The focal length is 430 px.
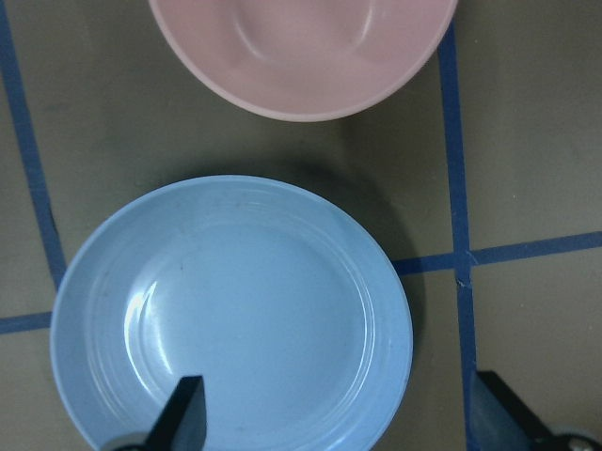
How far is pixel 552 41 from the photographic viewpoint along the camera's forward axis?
0.24 m

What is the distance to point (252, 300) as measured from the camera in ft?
0.85

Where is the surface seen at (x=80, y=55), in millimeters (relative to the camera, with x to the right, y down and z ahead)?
(-122, -90, 233)

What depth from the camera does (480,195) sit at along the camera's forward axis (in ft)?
0.85

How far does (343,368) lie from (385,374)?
25 millimetres

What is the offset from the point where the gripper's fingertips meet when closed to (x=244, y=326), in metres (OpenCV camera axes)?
(-0.049, 0.003, 0.102)

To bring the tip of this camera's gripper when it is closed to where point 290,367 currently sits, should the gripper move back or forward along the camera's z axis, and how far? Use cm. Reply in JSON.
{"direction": "forward", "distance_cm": 10.9}

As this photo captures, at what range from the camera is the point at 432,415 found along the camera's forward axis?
283mm

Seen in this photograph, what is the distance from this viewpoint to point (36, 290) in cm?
25.5

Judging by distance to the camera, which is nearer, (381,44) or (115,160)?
(381,44)

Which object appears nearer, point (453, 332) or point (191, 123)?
point (191, 123)

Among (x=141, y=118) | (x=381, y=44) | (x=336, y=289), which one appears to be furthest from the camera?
(x=336, y=289)

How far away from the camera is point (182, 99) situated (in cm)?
24.0

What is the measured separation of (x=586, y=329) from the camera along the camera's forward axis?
277mm

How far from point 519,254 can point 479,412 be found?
0.503ft

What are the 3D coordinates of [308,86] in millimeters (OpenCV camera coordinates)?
(1, -70, 223)

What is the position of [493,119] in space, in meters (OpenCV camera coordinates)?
(0.108, -0.059, 0.251)

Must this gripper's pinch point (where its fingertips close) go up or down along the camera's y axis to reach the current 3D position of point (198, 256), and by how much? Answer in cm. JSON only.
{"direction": "up", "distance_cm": 4.1}

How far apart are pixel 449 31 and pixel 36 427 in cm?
34.2

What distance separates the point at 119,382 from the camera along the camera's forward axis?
0.851 feet

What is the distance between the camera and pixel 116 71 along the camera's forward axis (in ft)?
0.77

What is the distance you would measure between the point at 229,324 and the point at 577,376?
0.23 metres

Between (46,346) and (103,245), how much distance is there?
8.2 cm

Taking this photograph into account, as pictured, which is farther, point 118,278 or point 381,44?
point 118,278

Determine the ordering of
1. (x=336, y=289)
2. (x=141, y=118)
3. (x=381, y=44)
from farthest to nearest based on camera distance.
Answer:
(x=336, y=289) > (x=141, y=118) > (x=381, y=44)

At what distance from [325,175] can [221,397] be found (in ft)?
0.50

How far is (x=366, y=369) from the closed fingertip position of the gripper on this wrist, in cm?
11.6
